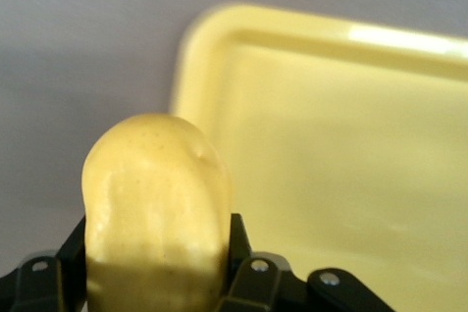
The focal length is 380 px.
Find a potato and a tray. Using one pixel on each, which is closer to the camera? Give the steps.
Potato: at (156, 180), depth ≈ 12.0 cm
Tray: at (352, 130), depth ≈ 25.7 cm
Comparison: 12.0 < 25.7
Closer: potato
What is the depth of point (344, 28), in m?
0.236
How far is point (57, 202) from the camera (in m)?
0.302
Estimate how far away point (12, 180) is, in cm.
30.6
